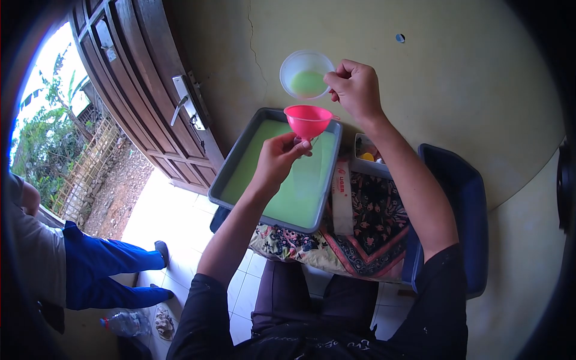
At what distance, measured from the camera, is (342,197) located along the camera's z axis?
0.562 m

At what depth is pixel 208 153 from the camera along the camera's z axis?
76.6 cm

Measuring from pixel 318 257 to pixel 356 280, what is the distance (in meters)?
0.350

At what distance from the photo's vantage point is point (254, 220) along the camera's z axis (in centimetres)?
33.5

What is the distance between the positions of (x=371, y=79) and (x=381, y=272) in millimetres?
506

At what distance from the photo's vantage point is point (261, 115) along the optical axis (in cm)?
61.1

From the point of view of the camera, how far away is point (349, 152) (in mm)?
646

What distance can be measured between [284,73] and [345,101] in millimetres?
112

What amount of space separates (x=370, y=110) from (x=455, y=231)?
24.4 centimetres

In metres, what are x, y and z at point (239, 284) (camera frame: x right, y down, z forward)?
(-0.332, 0.628, 1.035)

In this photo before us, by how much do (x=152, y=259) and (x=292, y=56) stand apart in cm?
125.9

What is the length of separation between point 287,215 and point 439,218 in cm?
32.6

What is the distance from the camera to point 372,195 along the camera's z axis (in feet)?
1.909

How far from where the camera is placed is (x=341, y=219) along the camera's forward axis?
1.753ft

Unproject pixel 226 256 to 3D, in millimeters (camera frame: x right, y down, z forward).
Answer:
(-119, 129, 312)

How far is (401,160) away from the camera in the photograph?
0.743 feet

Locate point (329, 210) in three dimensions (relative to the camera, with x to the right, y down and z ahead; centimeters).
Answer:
(11.8, 7.1, 55.7)

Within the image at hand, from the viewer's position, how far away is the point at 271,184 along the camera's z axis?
0.306 m
